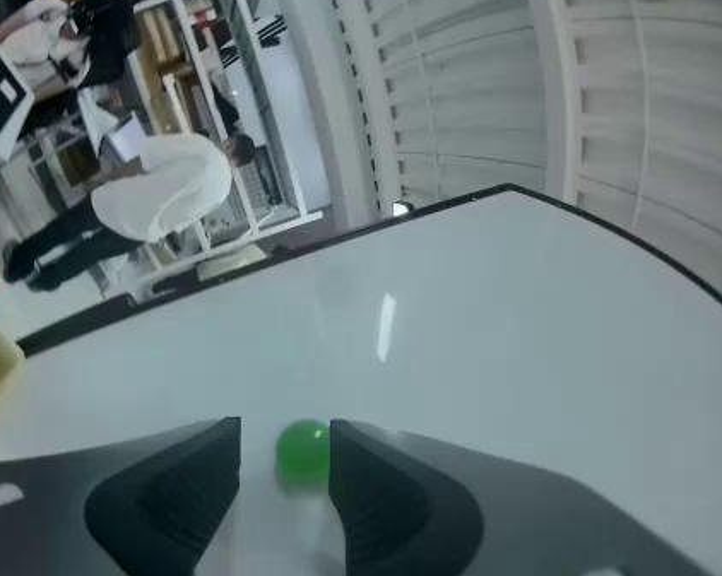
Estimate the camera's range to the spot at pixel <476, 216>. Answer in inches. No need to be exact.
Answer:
14 in, roughly.
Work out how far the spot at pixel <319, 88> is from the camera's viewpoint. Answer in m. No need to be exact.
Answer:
I'd say 2.06 m.
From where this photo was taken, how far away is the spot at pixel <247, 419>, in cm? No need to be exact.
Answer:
About 13 cm from the camera.
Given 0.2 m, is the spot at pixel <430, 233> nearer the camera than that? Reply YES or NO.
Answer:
NO
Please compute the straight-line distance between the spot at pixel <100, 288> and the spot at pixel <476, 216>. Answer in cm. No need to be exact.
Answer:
My estimate is 251 cm.
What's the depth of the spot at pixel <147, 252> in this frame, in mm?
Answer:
The camera is 1508 mm from the spot at pixel <147, 252>.
